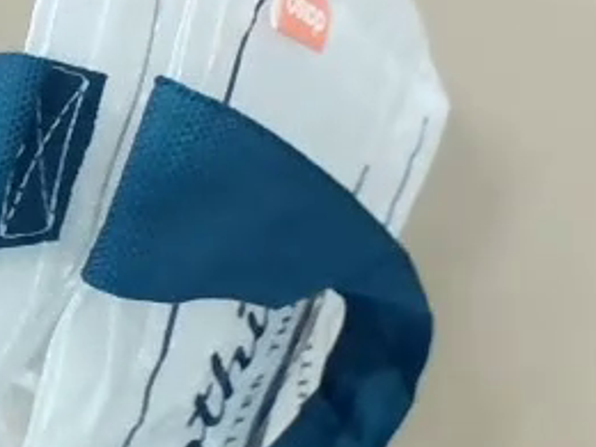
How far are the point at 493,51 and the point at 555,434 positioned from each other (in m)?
0.203

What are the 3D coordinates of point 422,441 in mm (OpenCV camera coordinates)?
(69, 114, 430)

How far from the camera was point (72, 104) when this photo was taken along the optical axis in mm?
137

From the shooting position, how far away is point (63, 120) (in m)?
0.137

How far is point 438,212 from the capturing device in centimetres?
42.0

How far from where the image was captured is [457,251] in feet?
1.381

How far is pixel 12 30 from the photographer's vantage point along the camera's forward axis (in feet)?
1.383

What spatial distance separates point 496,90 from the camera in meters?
0.413

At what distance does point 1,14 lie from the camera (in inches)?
16.58

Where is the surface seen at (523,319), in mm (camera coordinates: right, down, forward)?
(119, 48, 422)

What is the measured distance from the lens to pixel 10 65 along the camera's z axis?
127 mm

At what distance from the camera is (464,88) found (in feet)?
1.357

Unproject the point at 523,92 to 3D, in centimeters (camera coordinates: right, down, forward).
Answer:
(11.6, -6.7, 41.3)
